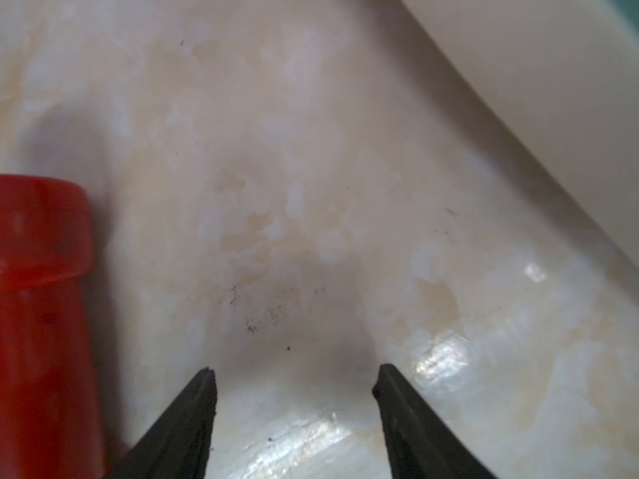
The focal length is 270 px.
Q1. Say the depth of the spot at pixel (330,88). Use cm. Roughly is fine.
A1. 10

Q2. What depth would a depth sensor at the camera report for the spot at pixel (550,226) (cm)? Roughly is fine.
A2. 10

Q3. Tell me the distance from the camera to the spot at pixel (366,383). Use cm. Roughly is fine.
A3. 11

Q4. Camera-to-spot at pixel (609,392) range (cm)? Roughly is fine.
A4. 11

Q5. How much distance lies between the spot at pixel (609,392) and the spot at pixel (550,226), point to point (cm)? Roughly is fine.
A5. 6

